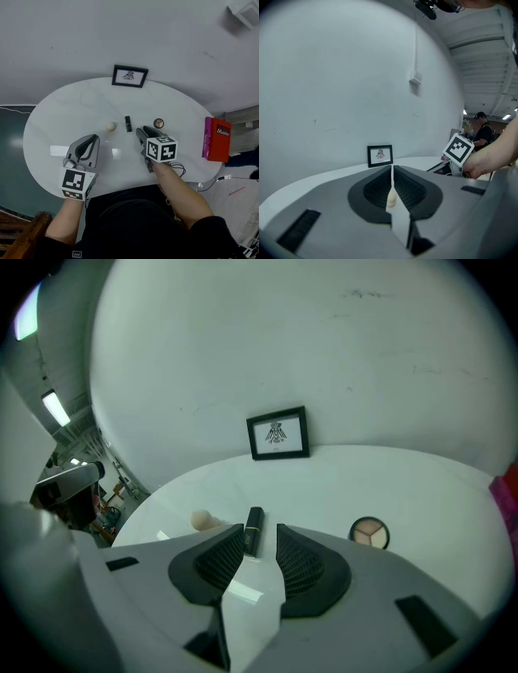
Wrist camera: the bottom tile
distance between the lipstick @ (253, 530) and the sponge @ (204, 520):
78 millimeters.
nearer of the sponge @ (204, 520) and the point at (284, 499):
The sponge @ (204, 520).
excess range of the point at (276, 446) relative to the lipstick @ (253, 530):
144 millimeters.
